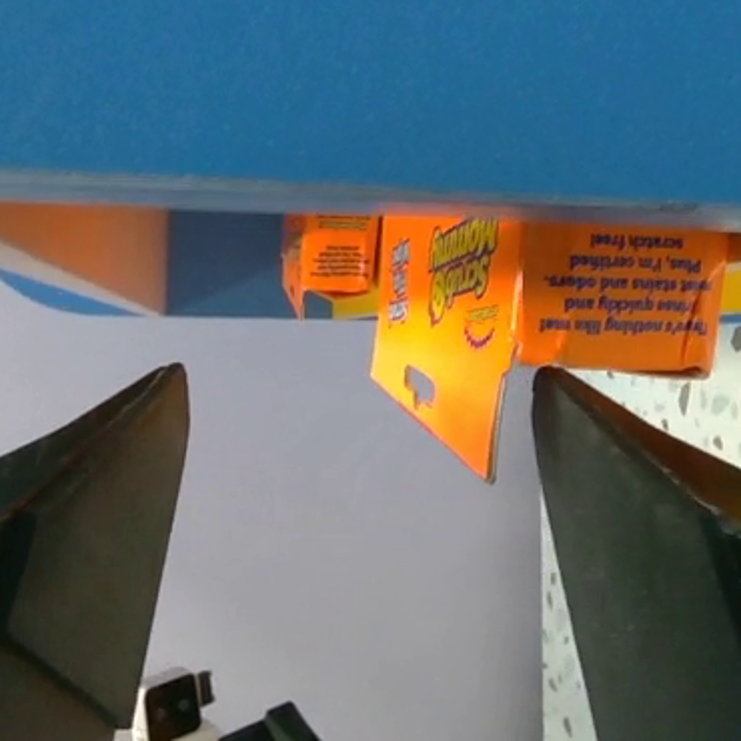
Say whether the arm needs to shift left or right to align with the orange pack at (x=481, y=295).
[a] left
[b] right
[b] right
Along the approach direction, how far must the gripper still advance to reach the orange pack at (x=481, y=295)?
1.1 cm
